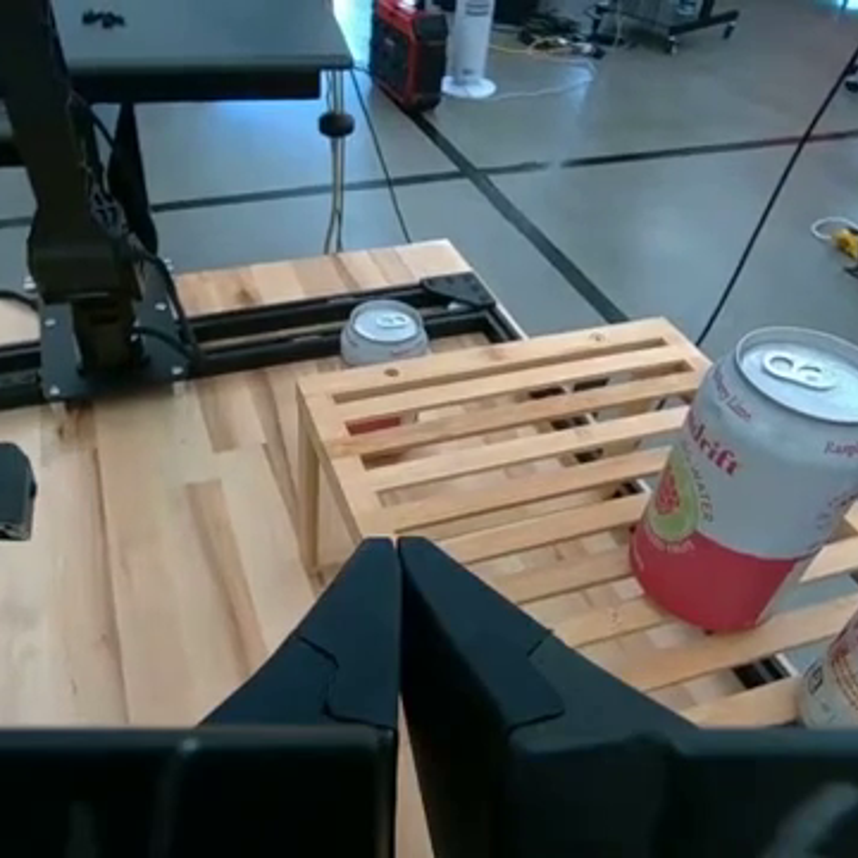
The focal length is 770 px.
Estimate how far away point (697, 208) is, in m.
2.94
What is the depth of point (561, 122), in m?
3.54
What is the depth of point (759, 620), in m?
0.33
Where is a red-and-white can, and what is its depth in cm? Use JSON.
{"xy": [790, 432], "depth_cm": 26.4}
